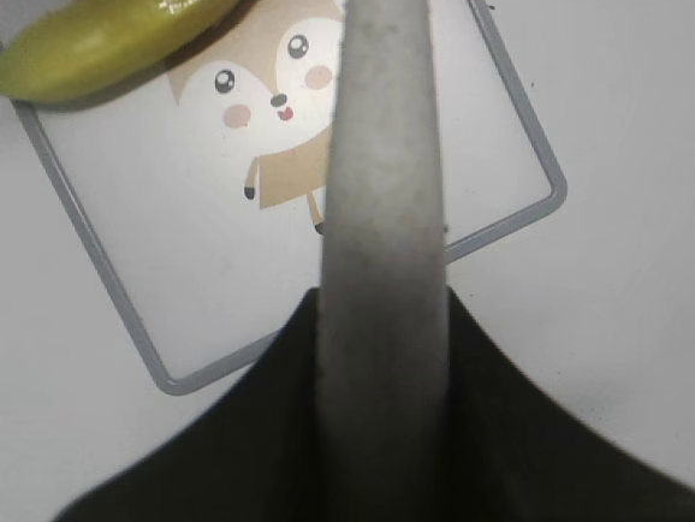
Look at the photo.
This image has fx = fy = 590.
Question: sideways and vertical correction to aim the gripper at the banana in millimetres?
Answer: Adjust 100mm left and 46mm up.

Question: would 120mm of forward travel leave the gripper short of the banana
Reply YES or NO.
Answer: YES.

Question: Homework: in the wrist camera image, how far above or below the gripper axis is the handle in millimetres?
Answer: Offset is 51mm up.

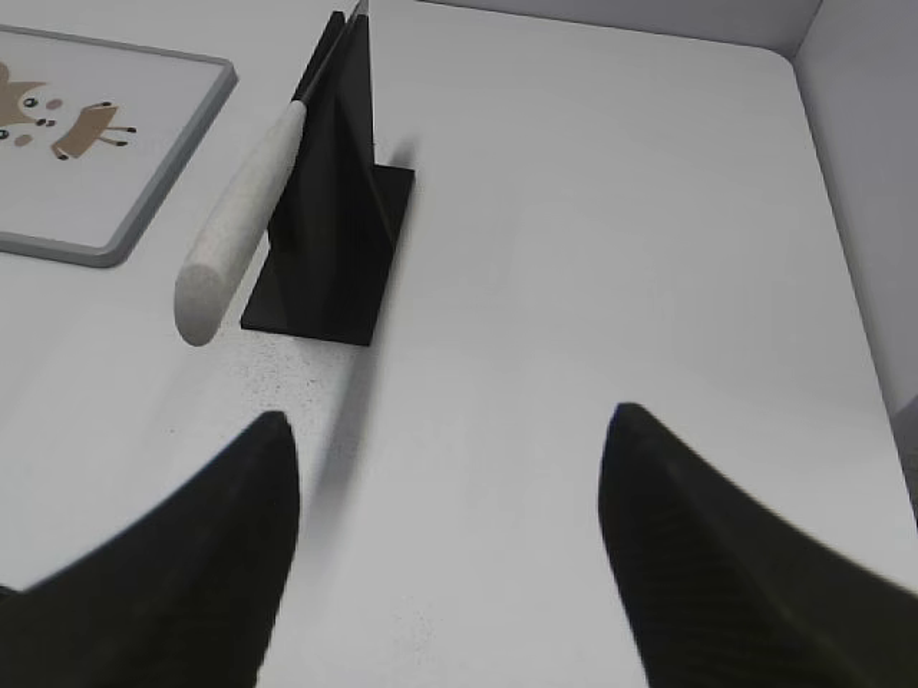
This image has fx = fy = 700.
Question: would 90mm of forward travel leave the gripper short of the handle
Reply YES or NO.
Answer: YES.

